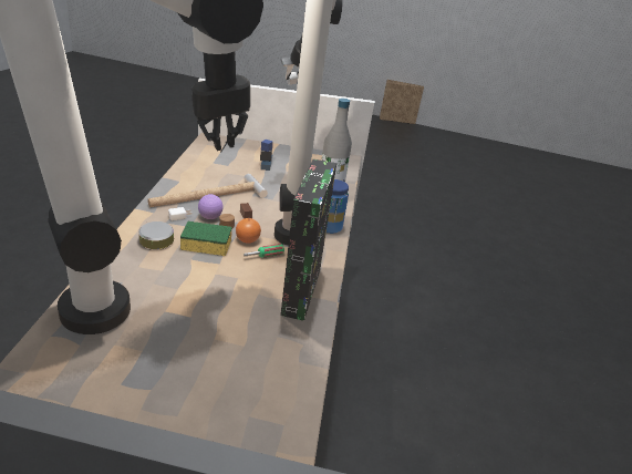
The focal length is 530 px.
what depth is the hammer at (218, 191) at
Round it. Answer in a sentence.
The distance between the lens and the hammer at (218, 191) is 1.5 m.

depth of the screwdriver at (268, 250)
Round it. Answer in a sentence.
The screwdriver at (268, 250) sits 1.3 m from the camera.

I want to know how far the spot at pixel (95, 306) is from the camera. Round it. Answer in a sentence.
Along the camera's viewing axis, the spot at pixel (95, 306) is 1.0 m out.

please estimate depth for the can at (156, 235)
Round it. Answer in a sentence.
The estimated depth of the can at (156, 235) from the camera is 1.2 m.

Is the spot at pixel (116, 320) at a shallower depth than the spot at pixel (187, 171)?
yes

